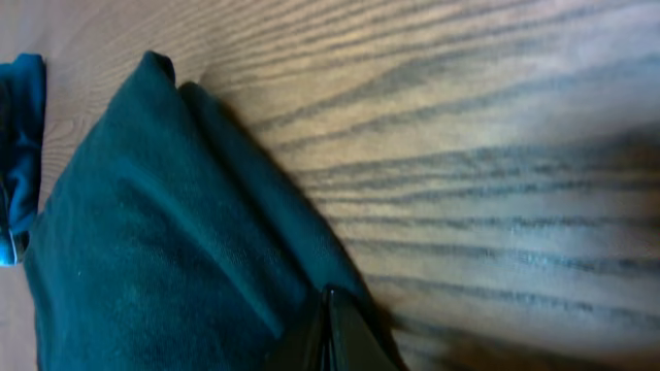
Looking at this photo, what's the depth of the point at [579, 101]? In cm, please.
6.4
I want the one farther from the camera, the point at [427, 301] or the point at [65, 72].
point at [65, 72]
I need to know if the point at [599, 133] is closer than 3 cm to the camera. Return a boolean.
False
